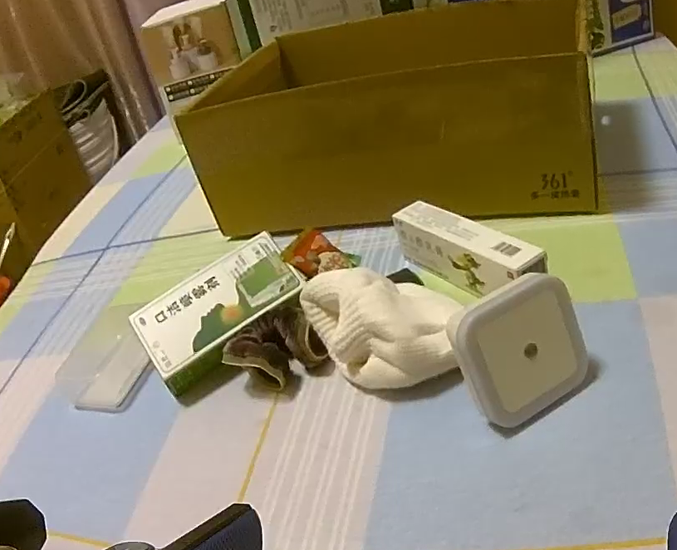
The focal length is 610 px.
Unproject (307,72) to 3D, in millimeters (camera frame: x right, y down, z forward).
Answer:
(-41, -229, 682)

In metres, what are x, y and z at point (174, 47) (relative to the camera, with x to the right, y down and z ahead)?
(-0.227, -0.304, 0.776)

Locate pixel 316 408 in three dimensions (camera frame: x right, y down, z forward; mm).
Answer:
(-14, 78, 363)

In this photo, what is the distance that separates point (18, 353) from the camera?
540mm

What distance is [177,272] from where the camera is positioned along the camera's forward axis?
56.6 cm

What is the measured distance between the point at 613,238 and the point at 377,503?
26.2 cm

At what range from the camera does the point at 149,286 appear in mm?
562

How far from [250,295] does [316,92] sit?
162 millimetres

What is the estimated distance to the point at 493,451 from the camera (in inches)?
11.64

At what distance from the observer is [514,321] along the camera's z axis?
29.2cm

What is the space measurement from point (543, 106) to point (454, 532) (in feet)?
0.968

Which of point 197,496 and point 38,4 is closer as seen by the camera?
point 197,496

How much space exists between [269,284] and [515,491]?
0.218 m

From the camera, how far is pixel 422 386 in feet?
1.147

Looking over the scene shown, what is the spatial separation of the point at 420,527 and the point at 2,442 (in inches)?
13.79

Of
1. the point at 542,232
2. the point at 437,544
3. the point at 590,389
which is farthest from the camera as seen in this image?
the point at 542,232

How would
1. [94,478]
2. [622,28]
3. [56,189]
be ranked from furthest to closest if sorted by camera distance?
[56,189] > [622,28] > [94,478]

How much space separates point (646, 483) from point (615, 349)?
0.316 ft

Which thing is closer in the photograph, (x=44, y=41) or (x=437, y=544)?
(x=437, y=544)

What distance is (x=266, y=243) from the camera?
0.436 m

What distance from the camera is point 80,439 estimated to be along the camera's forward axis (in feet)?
1.328

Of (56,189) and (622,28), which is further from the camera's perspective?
(56,189)

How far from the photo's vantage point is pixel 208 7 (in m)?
0.736
